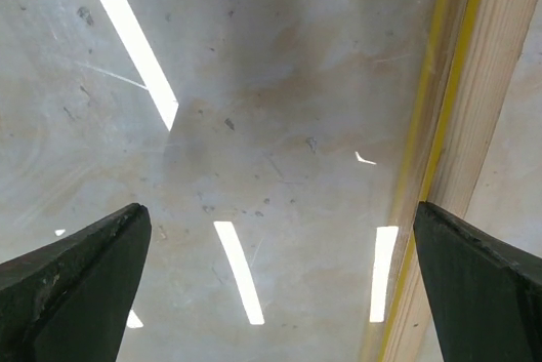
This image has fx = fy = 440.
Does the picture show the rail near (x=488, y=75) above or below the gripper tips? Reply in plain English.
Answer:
In the picture, the rail near (x=488, y=75) is above the gripper tips.
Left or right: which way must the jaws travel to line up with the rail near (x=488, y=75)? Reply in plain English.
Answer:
The side of the gripper that the rail near (x=488, y=75) is on is the right.
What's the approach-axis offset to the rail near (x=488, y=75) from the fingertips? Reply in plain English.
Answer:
The rail near (x=488, y=75) lies ahead of the gripper tips, along the gripper axis, by 2.4 cm.
